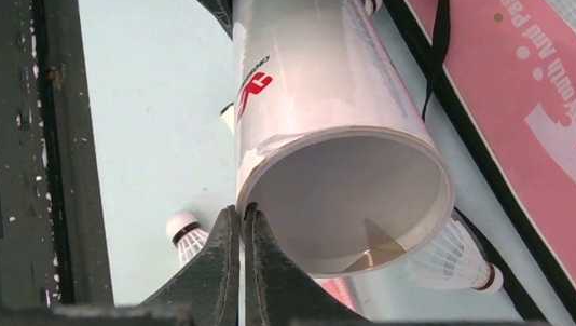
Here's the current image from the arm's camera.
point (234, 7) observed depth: 216 mm
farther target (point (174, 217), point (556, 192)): point (556, 192)
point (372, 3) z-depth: 437 mm
